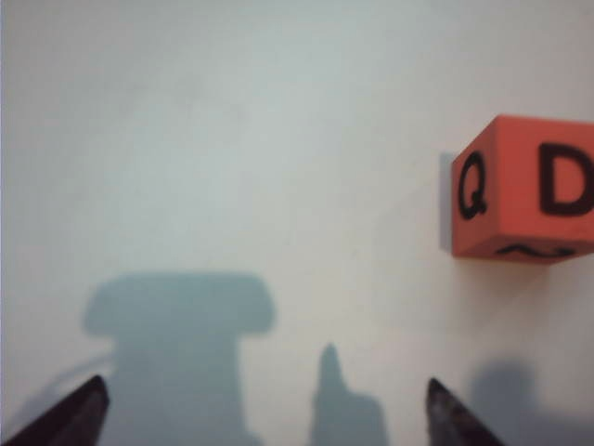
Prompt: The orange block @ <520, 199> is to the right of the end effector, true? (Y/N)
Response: Y

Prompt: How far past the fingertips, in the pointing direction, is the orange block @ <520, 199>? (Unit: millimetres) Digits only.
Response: 89

